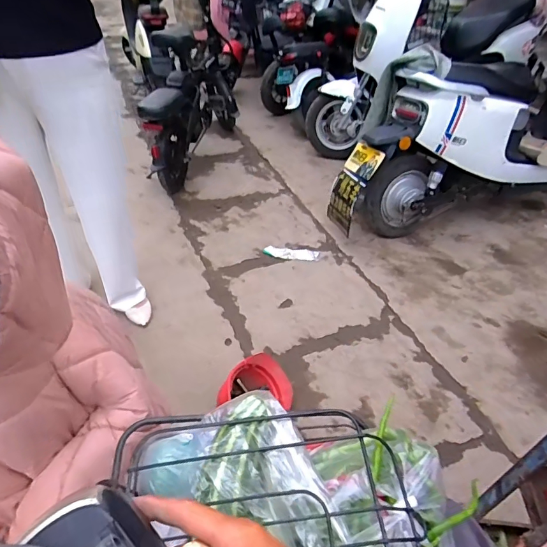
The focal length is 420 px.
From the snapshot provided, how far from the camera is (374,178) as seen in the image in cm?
177.5

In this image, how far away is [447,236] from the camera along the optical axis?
1963 mm

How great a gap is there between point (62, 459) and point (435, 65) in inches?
65.50

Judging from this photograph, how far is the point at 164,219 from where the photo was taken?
2.044 meters

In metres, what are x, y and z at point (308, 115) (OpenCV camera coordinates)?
(0.203, -0.903, 2.429)

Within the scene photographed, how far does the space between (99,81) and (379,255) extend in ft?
4.198

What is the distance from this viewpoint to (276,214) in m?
2.146

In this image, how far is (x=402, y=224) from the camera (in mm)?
1883

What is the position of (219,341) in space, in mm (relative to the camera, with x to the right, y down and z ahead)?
(-191, 242, 1492)

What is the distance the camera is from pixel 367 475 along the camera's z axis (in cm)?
41.0

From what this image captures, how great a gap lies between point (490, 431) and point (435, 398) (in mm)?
180

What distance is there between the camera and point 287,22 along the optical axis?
2.534 m

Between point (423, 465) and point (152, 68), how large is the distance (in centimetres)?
272.8

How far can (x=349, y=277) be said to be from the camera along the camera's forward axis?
1.805 meters

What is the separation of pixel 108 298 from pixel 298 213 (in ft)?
3.485

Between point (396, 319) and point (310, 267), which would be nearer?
point (396, 319)

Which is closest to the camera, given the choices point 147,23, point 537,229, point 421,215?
point 421,215

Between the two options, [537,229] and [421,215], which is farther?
[537,229]

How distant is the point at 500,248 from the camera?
198.0 centimetres

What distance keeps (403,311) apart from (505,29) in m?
1.595

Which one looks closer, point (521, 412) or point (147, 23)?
point (521, 412)

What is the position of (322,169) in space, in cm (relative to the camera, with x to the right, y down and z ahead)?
(29.9, -62.4, 255.4)

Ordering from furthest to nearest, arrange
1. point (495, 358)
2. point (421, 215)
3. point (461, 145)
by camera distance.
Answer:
point (421, 215) → point (461, 145) → point (495, 358)
